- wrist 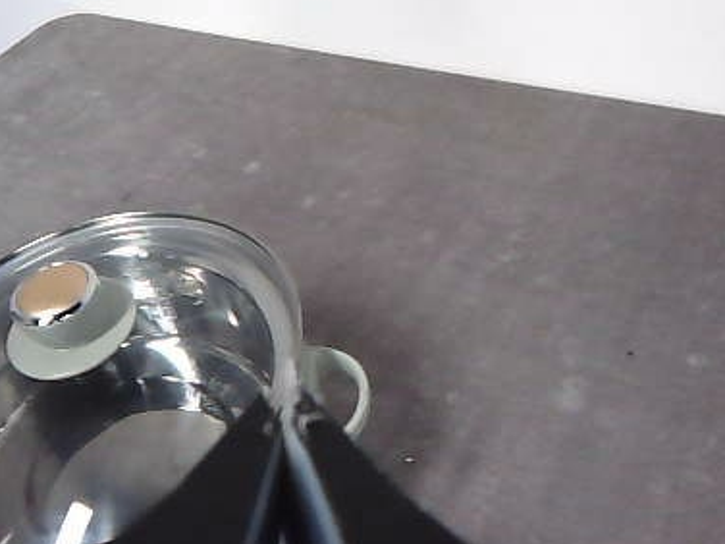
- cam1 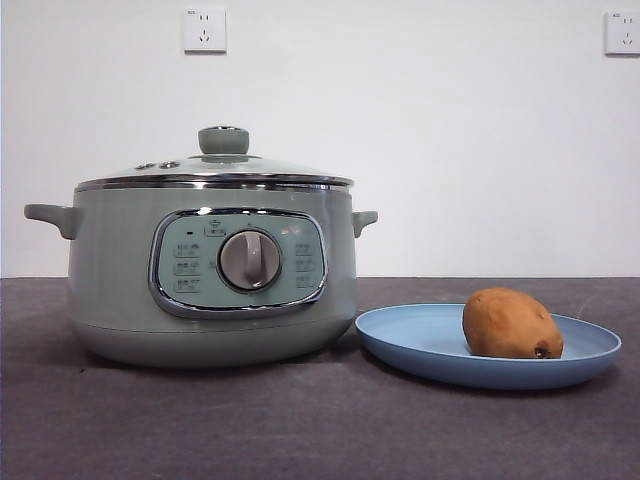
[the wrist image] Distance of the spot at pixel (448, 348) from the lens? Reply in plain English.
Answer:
The range from the camera to the spot at pixel (448, 348) is 62.4 centimeters.
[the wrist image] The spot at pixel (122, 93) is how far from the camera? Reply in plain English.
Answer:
Seen from the camera, the spot at pixel (122, 93) lies at a depth of 91.8 centimeters.
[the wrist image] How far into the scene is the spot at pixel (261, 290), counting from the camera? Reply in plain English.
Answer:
The depth of the spot at pixel (261, 290) is 49.9 centimeters.
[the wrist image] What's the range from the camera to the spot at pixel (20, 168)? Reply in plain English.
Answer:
The spot at pixel (20, 168) is at a depth of 83.8 centimeters.
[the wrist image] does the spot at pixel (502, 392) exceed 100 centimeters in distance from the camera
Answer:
nope
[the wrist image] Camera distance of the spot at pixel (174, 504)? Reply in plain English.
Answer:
The spot at pixel (174, 504) has a depth from the camera of 9.2 centimeters.
